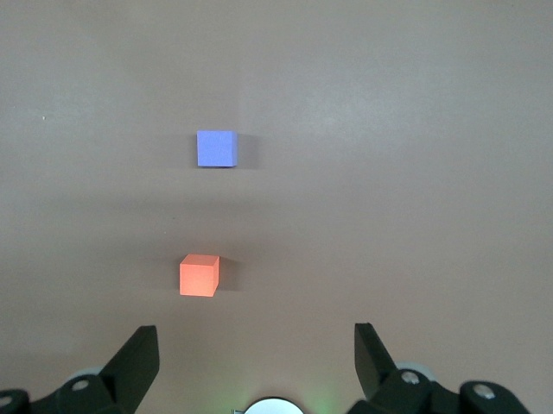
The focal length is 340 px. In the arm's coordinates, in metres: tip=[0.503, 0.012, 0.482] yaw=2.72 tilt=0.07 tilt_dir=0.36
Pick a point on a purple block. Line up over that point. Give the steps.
Purple block: at (216, 147)
Where the gripper would land: (282, 198)
Offset right in the image ≈ -0.110 m
Offset up in the image ≈ 0.096 m
Image right, in the arm's axes = (cos(yaw), sin(yaw)) = (cos(2.72), sin(2.72)) = (-0.912, 0.409)
Image up, in the arm's axes = (-sin(yaw), cos(yaw)) = (-0.409, -0.912)
Move = offset right × image right + offset up × image up = -0.110 × (-0.912, 0.409) + 0.096 × (-0.409, -0.912) = (0.061, -0.133) m
Target = tip + move = (0.503, 0.012) + (0.061, -0.133) = (0.564, -0.121) m
Distance to move = √(0.061² + (-0.133)²) = 0.146 m
Lined up to begin with (within 0.02 m)? 0.146 ≥ 0.02, so no
